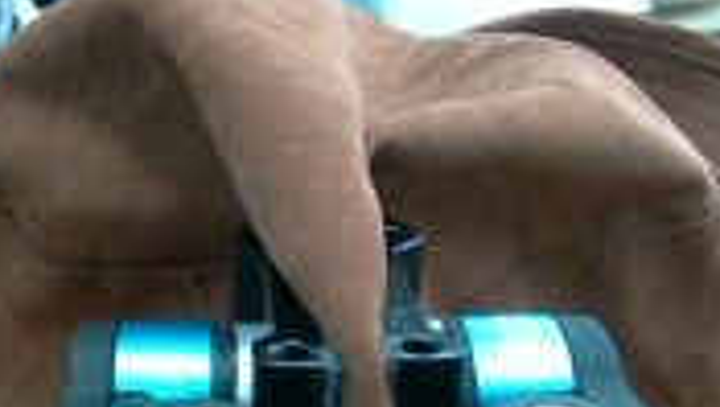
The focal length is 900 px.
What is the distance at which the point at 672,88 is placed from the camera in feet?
0.758

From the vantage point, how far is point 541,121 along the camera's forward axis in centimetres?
14.9

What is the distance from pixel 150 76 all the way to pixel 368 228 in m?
0.048

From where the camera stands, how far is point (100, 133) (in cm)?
13.4

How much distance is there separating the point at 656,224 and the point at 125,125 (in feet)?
0.293

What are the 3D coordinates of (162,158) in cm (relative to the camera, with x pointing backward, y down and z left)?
(-13.1, -0.7, 2.9)

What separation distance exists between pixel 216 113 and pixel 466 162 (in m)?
0.054

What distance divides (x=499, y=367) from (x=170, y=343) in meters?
0.033

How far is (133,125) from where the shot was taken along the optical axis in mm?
132

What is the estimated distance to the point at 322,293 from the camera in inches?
3.57

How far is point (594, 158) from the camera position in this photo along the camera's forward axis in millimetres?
149

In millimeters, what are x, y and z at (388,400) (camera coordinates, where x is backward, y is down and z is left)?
(-87, 19, -3)

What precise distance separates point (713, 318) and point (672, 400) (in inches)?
0.68

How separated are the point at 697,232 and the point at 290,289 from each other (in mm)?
88

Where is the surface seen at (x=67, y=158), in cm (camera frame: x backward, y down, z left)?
(-13.6, -0.7, 4.6)

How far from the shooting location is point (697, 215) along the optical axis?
0.157m

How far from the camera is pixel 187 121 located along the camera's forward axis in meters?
0.126

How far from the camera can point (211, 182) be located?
12.8 cm
